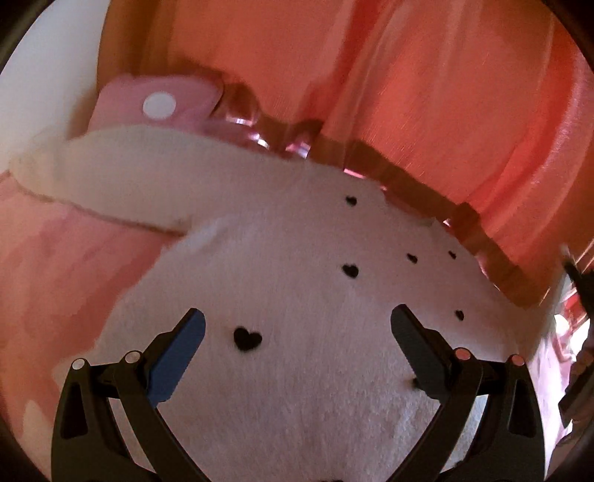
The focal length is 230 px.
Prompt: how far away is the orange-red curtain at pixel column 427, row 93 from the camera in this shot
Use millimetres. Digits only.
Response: 238

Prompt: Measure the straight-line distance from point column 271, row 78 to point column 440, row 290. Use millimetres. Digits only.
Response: 430

